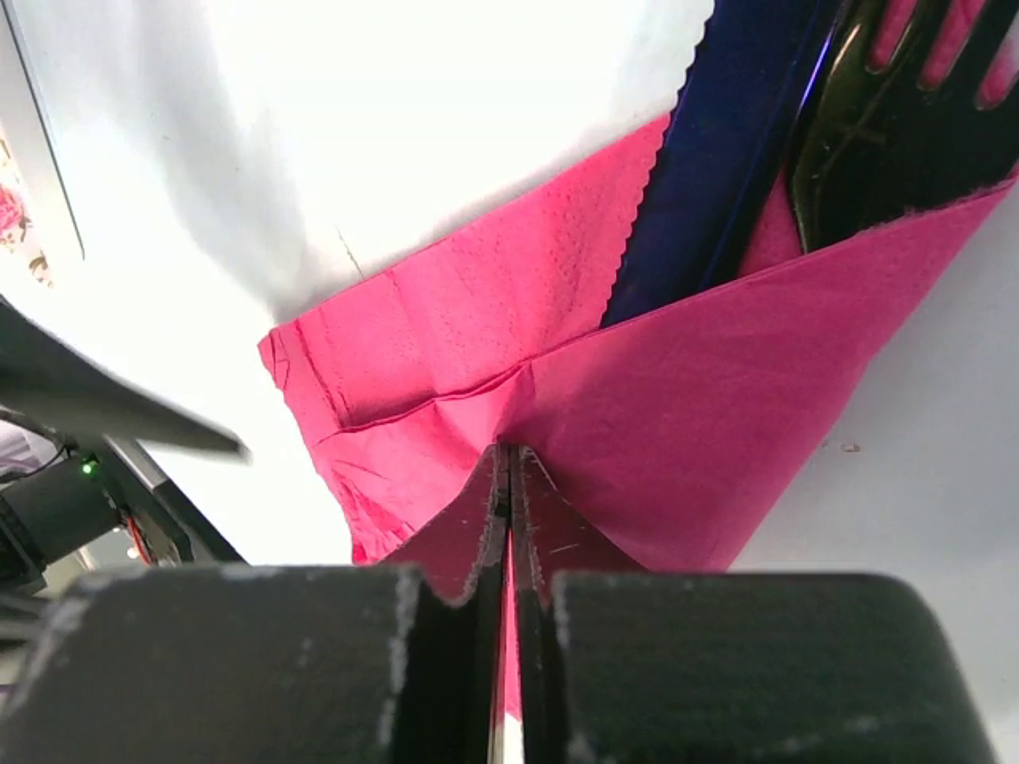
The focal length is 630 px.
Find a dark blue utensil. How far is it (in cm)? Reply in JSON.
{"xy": [755, 67], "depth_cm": 8.3}
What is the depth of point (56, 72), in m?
0.224
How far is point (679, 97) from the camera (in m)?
0.091
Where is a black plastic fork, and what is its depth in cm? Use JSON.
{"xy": [894, 147], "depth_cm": 7.6}
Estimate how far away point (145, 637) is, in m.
0.032
